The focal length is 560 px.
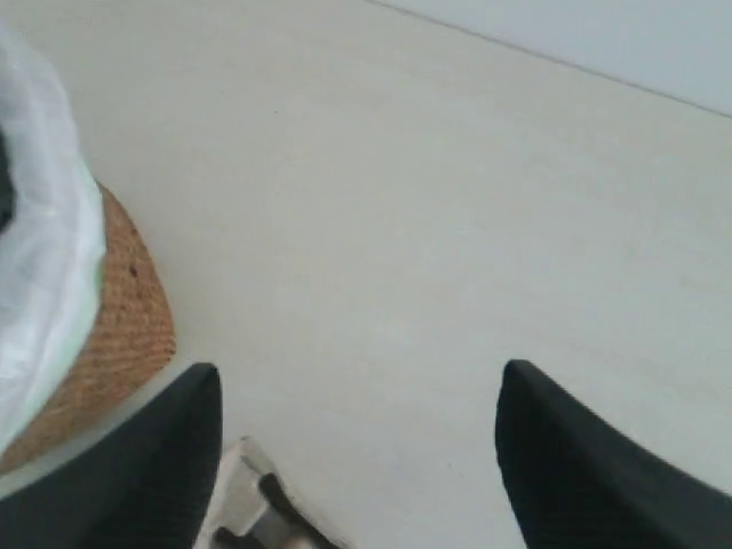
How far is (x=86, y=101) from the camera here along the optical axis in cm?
45.6

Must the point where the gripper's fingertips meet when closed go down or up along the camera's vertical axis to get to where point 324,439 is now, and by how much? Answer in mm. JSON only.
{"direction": "down", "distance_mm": 103}

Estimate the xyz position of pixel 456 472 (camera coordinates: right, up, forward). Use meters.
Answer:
(0.066, -0.159, 0.406)

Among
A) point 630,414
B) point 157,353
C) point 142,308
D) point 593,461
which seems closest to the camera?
point 593,461

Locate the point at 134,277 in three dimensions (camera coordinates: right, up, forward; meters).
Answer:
(-0.130, -0.015, 0.320)

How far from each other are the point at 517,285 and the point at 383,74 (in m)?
0.209

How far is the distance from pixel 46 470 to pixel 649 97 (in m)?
0.554

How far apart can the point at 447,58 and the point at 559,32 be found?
9.2cm

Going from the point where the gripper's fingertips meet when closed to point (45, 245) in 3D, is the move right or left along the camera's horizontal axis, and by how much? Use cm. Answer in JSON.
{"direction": "left", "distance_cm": 10.3}

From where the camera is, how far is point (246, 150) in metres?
0.455

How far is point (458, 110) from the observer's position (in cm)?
47.8

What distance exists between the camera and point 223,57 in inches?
18.70

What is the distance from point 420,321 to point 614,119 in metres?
0.246

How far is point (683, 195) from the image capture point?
1.552ft

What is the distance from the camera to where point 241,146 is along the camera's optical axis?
0.456 metres

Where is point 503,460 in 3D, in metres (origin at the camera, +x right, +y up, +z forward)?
(0.028, -0.042, 0.115)

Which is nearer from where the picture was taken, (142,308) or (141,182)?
(142,308)

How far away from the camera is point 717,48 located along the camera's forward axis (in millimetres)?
427

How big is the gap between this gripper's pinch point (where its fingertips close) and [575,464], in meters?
0.049

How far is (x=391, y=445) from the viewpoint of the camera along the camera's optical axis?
1.334 feet

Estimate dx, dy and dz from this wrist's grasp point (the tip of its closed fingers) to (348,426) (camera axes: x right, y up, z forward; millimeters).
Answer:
(-11, -94, 288)

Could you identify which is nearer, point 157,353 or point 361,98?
point 157,353

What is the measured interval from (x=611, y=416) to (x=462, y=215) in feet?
0.615

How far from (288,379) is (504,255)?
193 millimetres

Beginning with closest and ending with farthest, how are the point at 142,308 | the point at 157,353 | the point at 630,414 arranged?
the point at 142,308, the point at 157,353, the point at 630,414

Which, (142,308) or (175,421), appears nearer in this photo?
(175,421)

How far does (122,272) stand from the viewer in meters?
0.299
